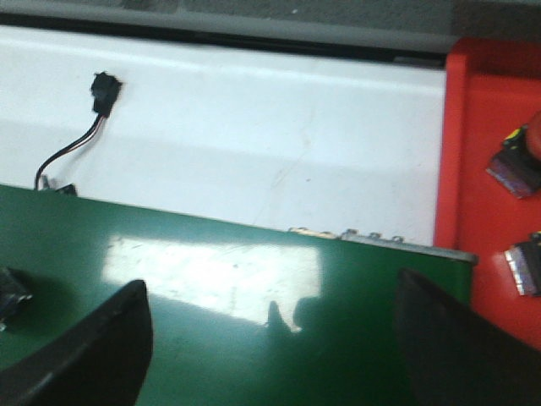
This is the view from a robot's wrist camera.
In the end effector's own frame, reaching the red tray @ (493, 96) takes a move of 17.7 cm right, 2.5 cm up and 24.8 cm forward.
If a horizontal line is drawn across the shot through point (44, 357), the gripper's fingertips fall above it.
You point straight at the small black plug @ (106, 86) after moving 15.0 cm left and 2.9 cm up.
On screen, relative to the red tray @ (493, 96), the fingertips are lower.
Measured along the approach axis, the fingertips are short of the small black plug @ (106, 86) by 28.5 cm.
